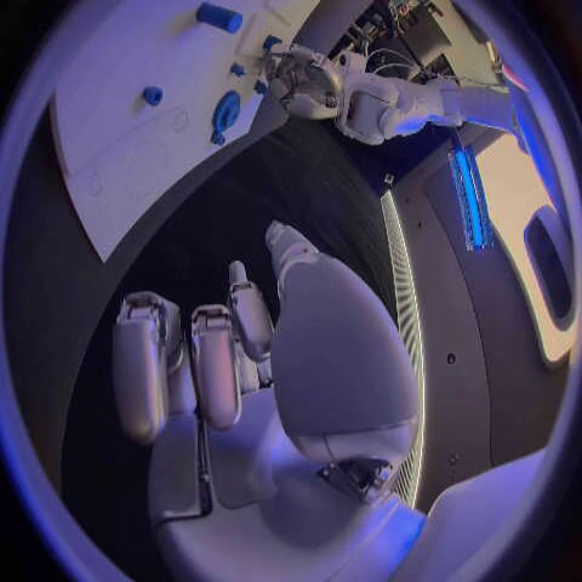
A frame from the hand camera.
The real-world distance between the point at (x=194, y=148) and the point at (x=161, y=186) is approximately 72mm.
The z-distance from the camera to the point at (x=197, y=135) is 181mm.
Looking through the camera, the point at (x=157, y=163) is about 140mm away.
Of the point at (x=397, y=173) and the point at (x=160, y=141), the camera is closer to the point at (x=160, y=141).
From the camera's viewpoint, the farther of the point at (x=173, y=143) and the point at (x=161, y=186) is the point at (x=161, y=186).
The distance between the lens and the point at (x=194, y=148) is 198mm.
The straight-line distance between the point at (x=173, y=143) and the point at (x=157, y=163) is 31mm.
